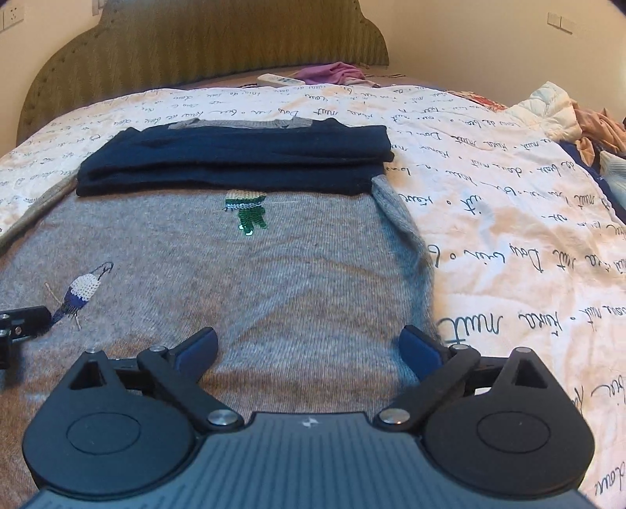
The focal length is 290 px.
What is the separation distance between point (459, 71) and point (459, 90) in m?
0.129

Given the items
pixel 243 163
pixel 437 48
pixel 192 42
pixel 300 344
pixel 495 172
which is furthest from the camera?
pixel 437 48

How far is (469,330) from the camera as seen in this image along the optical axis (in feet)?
0.474

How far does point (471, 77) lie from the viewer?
131.2 cm

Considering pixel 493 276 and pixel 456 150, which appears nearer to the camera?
pixel 493 276

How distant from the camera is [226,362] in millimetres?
129

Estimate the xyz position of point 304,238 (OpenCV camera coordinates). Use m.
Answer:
(-0.004, -0.016, 0.197)

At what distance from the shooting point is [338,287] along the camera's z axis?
0.542ft

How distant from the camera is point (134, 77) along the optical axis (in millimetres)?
746

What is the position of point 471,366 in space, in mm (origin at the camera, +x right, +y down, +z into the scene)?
(50, 32, 76)

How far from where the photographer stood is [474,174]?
30.1cm

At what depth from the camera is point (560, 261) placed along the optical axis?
0.187m

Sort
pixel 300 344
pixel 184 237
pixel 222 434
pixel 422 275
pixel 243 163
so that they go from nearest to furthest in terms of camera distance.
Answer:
pixel 222 434 → pixel 300 344 → pixel 422 275 → pixel 184 237 → pixel 243 163

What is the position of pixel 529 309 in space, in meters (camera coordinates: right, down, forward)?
(0.148, 0.032, 0.154)

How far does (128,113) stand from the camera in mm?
446

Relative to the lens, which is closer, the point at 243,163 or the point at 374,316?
the point at 374,316

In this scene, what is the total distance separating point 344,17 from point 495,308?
5.746ft

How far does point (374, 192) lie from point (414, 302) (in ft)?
0.355

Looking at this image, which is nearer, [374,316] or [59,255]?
[374,316]

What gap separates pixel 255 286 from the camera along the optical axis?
0.164 metres

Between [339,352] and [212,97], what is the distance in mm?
567

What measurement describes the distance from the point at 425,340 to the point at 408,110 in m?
0.497

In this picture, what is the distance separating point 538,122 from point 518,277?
550 mm
